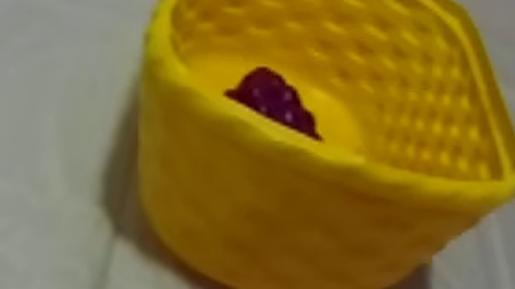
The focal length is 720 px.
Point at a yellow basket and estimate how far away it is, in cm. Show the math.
Position in the image: (306, 219)
Endpoints: (145, 55), (506, 200)
Apparent size = √((506 - 145)² + (200 - 55)²) = 389 px
Actual size ≈ 16.0 cm
Distance from the camera = focal length · actual size / apparent size = 720 · 16.0 / 389 = 29.6 cm
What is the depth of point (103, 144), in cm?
38.3
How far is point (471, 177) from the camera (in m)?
0.349
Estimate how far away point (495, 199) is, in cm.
28.8
